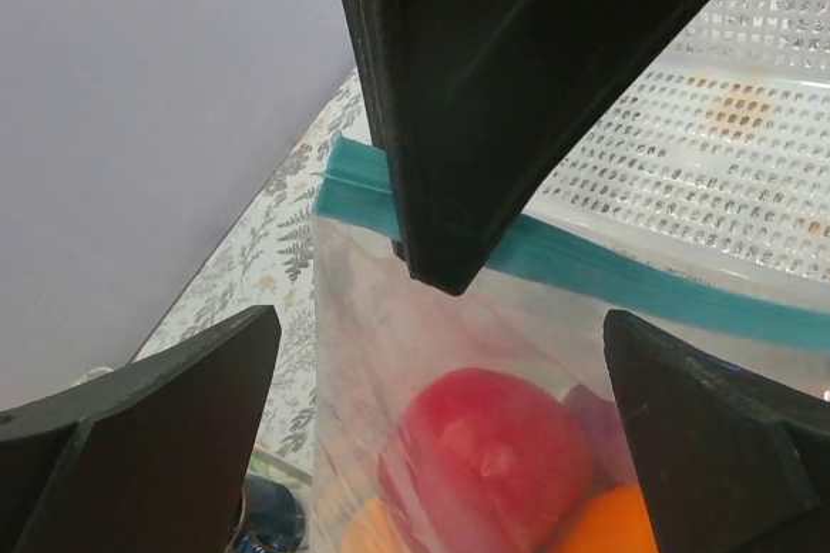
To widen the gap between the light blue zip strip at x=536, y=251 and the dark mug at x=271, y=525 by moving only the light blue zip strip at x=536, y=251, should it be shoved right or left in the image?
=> right
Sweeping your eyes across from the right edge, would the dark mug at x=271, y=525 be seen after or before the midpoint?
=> after
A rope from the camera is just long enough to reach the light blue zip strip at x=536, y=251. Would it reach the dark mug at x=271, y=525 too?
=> no
